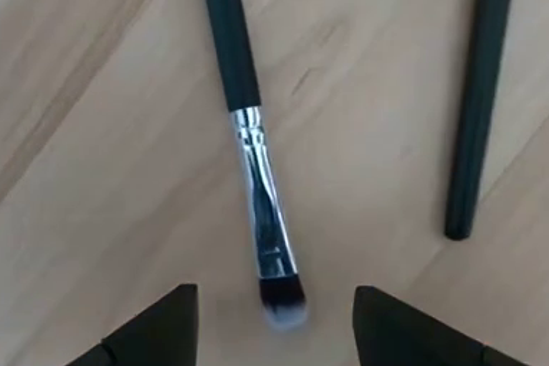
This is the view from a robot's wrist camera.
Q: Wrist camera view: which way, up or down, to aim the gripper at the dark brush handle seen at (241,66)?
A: Up
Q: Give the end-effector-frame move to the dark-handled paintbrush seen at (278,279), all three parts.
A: Left by 0.0 inches / up by 0.1 inches / forward by 0.3 inches
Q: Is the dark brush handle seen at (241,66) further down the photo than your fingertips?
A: No
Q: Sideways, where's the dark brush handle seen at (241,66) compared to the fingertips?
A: Left by 0.4 inches
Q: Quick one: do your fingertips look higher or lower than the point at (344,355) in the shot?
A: Higher
